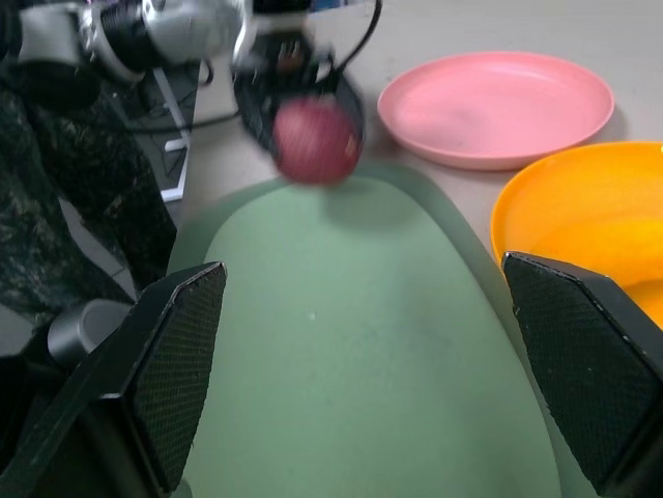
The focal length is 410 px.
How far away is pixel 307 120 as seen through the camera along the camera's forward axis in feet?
0.826

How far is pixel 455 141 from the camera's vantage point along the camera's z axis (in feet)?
1.147

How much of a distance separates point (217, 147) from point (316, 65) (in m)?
0.159

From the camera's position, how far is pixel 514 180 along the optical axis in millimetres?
273

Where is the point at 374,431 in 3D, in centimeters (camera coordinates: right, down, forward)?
(2.3, 8.7, 19.5)

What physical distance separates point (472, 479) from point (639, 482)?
12.9 centimetres

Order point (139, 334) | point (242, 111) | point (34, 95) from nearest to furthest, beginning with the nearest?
point (139, 334) < point (242, 111) < point (34, 95)

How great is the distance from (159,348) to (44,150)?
72.6 cm

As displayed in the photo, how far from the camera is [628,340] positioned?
6.1cm

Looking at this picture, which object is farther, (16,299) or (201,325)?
(16,299)

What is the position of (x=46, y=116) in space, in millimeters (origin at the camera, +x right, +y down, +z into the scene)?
(-423, -198, 609)

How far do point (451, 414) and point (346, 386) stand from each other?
5.3cm

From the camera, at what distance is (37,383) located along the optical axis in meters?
0.330

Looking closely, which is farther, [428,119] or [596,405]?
[428,119]

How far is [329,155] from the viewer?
0.255 metres

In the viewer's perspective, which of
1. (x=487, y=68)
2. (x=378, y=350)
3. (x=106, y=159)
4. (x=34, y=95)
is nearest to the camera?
(x=378, y=350)

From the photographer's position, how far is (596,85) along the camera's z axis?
349mm

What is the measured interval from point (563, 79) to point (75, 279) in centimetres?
69.0

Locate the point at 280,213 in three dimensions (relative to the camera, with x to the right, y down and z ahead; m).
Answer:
(-0.036, -0.027, 0.316)

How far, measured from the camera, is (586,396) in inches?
2.76

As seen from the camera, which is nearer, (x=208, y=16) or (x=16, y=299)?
(x=208, y=16)

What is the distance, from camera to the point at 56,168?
662 mm

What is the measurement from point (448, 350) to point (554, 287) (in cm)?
14.5
